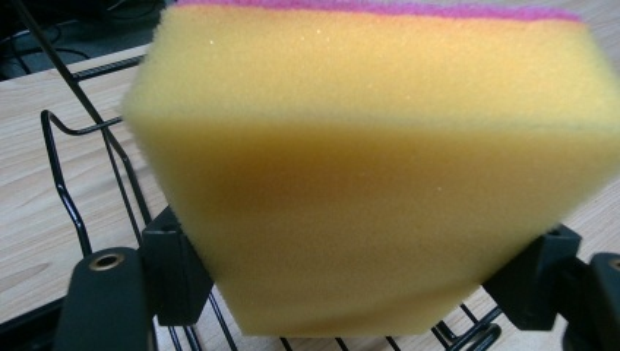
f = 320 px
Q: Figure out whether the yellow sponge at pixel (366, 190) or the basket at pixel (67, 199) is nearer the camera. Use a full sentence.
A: Of the yellow sponge at pixel (366, 190) and the basket at pixel (67, 199), the one nearer the lens is the yellow sponge.
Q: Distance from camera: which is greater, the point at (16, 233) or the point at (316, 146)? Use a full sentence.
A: Of the two, the point at (16, 233) and the point at (316, 146), the farther is the point at (16, 233).
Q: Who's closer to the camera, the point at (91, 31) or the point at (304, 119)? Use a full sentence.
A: In the comparison between the point at (91, 31) and the point at (304, 119), the closer to the camera is the point at (304, 119).
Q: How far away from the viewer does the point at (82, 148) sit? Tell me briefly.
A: The point at (82, 148) is at a depth of 21.3 centimeters.
